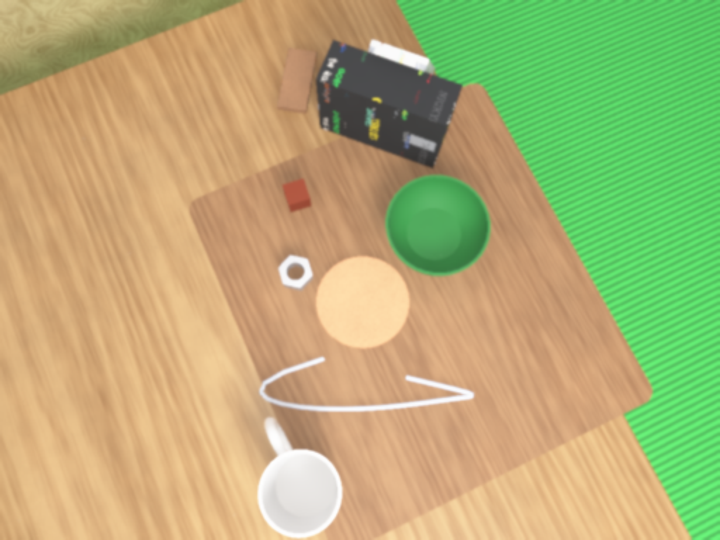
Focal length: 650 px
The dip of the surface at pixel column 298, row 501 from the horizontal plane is 0°.
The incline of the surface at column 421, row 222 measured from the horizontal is 0°.
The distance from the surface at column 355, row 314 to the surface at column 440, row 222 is 14.1 cm.
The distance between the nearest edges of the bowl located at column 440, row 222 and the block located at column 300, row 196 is 8.5 cm.
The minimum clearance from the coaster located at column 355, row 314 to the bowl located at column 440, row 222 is 1.7 cm.
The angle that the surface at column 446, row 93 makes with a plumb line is 90°.
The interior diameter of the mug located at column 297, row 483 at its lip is 6.9 cm.
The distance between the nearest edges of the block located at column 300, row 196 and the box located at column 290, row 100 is 9.0 cm.
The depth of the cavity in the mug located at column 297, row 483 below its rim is 8.6 cm.
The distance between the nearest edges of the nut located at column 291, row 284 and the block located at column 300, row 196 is 5.4 cm.
